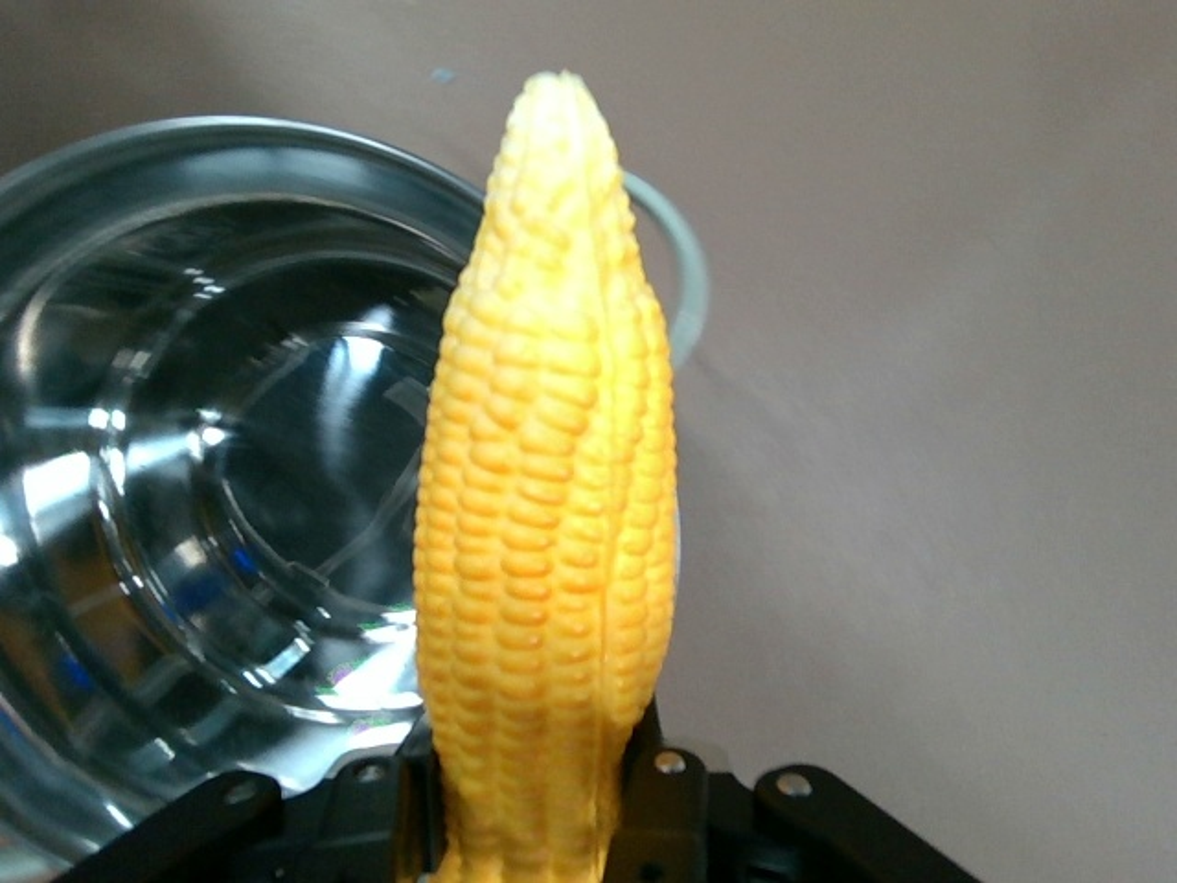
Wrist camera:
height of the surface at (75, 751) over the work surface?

around 129mm

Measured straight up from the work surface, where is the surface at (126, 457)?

around 52mm

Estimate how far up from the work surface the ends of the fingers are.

around 184mm

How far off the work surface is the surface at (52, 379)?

around 91mm

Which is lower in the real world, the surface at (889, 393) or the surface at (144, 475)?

the surface at (889, 393)

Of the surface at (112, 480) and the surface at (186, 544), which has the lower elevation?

the surface at (186, 544)

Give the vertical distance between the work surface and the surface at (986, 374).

around 0mm

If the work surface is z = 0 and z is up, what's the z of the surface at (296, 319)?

around 43mm

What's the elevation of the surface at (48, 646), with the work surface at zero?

around 109mm

